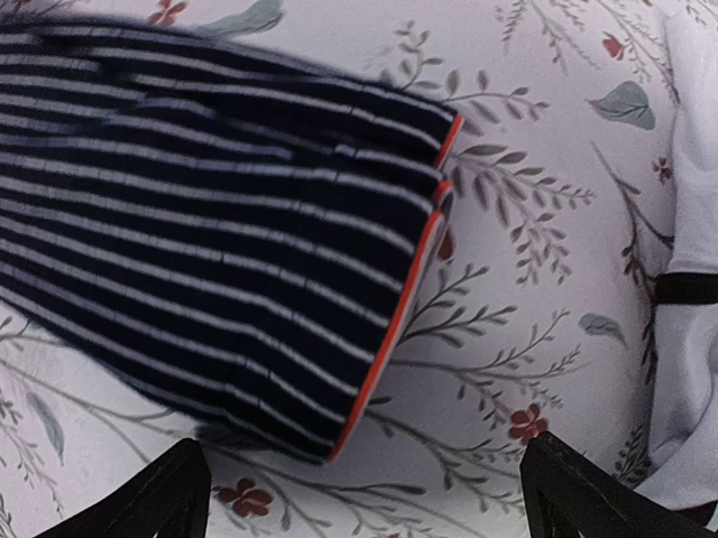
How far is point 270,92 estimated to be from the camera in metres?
0.093

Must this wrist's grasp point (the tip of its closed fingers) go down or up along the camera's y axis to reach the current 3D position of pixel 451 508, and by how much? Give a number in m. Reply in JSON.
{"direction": "down", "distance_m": 0.023}

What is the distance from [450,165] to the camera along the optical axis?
0.099 metres

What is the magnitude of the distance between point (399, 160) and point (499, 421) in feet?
0.261

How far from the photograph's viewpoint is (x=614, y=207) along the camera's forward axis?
104 millimetres

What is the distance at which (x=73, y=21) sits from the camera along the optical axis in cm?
8.8

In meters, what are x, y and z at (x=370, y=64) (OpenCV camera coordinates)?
(0.003, -0.057, 0.097)

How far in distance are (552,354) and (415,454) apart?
50mm

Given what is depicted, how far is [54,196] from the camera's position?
90 mm

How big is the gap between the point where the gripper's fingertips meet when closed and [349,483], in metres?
0.012

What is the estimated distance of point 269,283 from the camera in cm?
9.3

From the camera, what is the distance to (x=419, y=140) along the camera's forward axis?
96mm

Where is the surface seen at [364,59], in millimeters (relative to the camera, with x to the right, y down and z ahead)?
(1, -58, 97)

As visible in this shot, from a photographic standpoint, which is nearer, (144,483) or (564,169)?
(144,483)

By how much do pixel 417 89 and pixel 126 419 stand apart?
128 millimetres

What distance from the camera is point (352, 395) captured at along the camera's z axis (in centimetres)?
9.3

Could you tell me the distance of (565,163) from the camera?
0.103 metres

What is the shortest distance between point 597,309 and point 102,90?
169mm

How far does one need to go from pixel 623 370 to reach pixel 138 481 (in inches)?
5.71

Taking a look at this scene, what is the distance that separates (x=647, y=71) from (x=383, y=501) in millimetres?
180

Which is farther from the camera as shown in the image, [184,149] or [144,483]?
[184,149]

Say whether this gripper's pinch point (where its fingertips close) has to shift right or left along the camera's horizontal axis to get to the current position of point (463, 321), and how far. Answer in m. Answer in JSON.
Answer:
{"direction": "right", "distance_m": 0.026}

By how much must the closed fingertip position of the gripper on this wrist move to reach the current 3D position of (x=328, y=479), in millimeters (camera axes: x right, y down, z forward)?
(-11, 9, 4)

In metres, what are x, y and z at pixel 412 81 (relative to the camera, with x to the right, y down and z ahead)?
(0.014, -0.052, 0.098)

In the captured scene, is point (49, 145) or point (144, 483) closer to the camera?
point (144, 483)
